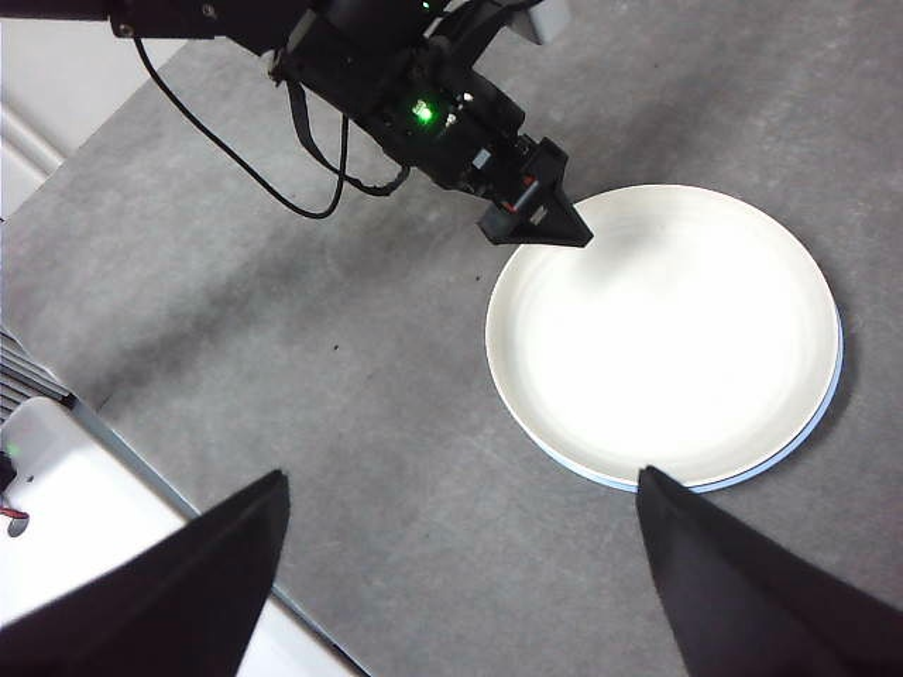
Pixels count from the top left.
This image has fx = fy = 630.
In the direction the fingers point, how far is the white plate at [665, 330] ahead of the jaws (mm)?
281 millimetres.
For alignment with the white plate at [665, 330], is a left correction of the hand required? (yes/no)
No.
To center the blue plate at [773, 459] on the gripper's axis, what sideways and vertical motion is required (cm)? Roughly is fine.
Right: 17 centimetres / down: 11 centimetres.
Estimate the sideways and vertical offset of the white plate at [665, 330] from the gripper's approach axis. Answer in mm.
Right: 131 millimetres / down: 74 millimetres.
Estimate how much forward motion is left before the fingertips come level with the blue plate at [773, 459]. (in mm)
192 millimetres.
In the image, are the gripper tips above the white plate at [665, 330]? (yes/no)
No.
